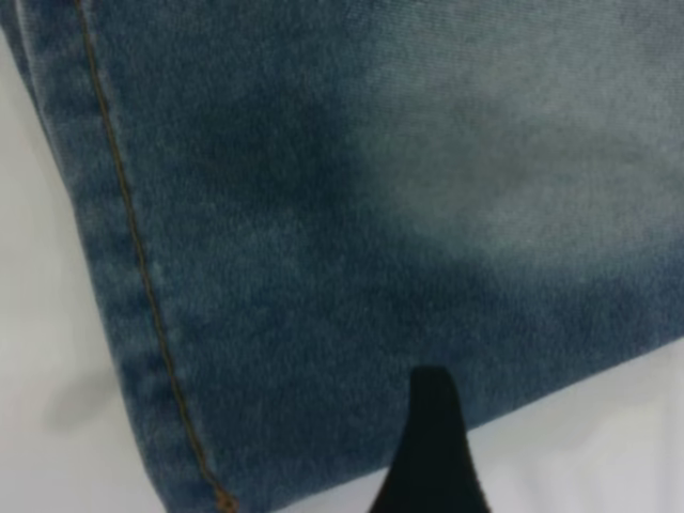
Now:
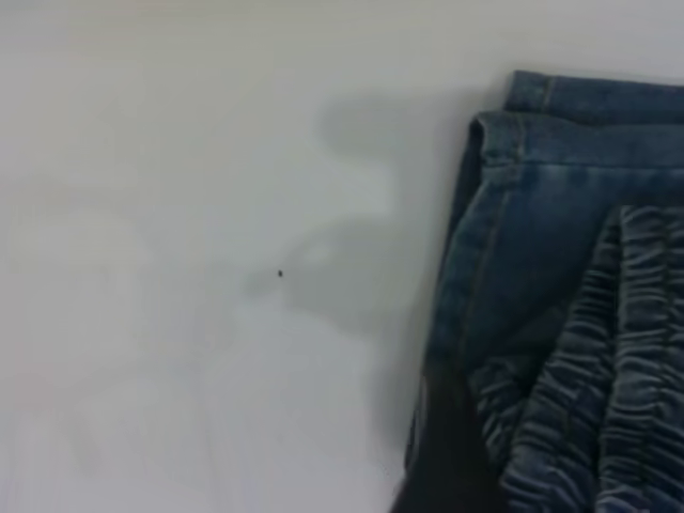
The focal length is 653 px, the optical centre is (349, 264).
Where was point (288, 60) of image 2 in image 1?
out of view
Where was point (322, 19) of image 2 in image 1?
out of view
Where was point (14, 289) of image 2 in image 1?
out of view
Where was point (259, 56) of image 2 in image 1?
out of view
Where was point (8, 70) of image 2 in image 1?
out of view
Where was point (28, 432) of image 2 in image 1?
out of view
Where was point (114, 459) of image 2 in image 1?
out of view
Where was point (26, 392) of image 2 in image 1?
out of view
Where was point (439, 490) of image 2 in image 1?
on the gripper
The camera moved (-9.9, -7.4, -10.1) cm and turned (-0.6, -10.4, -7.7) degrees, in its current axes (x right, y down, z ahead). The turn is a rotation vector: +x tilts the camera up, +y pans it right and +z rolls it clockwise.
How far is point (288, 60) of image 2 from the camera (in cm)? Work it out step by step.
In image 1: out of view, so can't triangulate
Depth ≈ 39.4 cm
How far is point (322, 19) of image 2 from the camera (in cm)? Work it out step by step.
In image 1: out of view, so can't triangulate
Depth ≈ 39.0 cm
